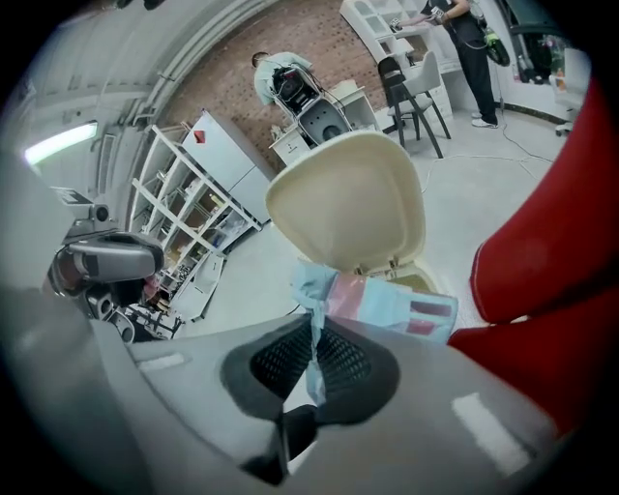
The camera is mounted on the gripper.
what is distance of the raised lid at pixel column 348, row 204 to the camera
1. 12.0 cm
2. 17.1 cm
2.
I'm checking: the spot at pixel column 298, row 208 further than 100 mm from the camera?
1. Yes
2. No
1.
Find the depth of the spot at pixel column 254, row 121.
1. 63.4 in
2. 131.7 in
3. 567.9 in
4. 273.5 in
1.
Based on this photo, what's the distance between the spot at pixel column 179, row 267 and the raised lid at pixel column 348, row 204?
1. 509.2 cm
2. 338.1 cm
2.
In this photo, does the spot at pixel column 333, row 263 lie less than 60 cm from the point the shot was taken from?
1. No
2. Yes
2.
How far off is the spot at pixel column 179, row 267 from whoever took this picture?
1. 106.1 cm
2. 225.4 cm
2.
